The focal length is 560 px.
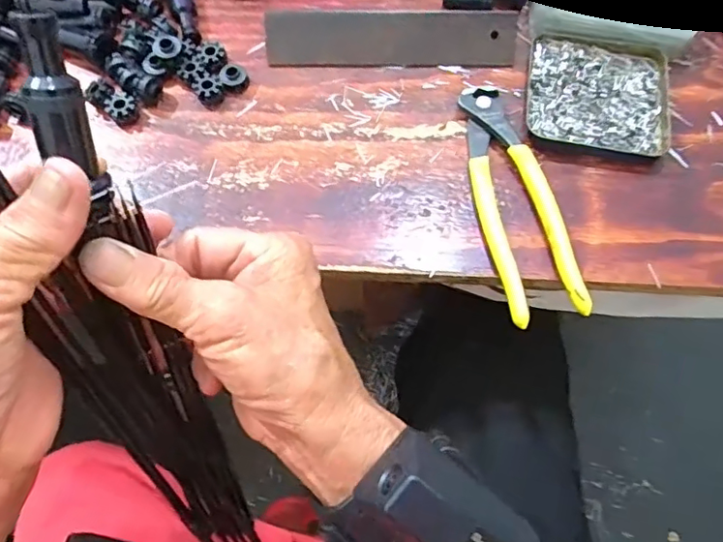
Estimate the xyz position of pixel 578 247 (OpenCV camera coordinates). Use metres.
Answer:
(0.136, -0.015, 0.341)

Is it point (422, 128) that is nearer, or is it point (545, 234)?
point (545, 234)

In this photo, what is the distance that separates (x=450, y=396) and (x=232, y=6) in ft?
1.17

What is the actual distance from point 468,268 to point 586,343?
75.7cm

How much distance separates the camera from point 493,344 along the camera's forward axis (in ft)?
1.47

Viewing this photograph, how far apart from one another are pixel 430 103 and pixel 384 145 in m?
0.05

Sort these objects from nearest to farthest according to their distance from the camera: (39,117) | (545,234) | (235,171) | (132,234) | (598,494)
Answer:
(39,117) → (132,234) → (545,234) → (235,171) → (598,494)

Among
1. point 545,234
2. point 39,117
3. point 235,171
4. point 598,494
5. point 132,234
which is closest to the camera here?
point 39,117

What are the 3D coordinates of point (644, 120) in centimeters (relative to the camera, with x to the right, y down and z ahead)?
(19.2, -10.2, 36.7)

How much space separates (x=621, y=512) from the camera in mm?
924

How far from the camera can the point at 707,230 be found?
0.34 metres

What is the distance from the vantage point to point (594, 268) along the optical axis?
33.3 centimetres

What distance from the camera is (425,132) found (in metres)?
0.38

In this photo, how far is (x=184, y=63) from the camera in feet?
1.29

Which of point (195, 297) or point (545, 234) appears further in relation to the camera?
point (545, 234)

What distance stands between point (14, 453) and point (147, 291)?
0.232ft

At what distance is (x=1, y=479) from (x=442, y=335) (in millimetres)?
361

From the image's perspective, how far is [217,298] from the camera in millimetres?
225

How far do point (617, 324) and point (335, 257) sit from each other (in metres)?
0.79

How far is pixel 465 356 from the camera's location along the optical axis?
1.547 feet

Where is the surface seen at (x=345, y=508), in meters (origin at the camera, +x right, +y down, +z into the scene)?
(-0.007, 0.098, 0.232)

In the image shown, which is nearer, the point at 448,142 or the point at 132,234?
the point at 132,234

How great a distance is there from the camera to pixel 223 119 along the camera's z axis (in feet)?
1.28
